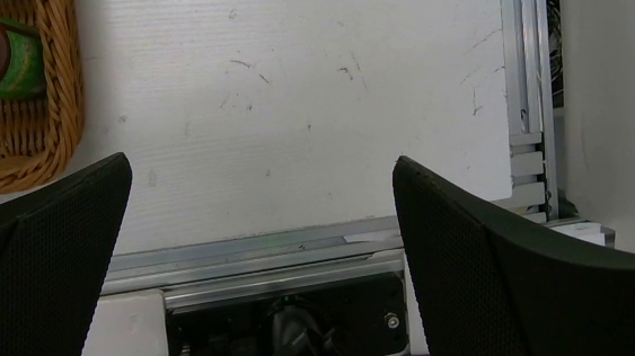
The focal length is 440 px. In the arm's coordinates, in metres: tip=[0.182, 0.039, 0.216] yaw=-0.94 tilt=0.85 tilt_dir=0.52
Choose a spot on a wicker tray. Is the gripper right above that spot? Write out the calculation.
Wicker tray: pixel (9, 147)
Where the gripper would land: (237, 126)
Gap right in the image ~ -0.169 m
Gap up in the image ~ -0.016 m
Image right, in the arm's axes = (cos(yaw), sin(yaw)) = (cos(-0.94), sin(-0.94)) = (0.590, -0.808)
Image up, in the arm's axes = (-sin(yaw), cos(yaw)) = (0.808, 0.590)
Move = gap right * image right + gap up * image up = -0.169 * (0.590, -0.808) + (-0.016) * (0.808, 0.590) = (-0.113, 0.127) m
Goal = tip + move = (0.182, 0.039) + (-0.113, 0.127) = (0.069, 0.166) m
Length of the move = sqrt((-0.113)**2 + 0.127**2) = 0.170 m
Lined up (within 0.02 m)? 0.170 >= 0.02, so no
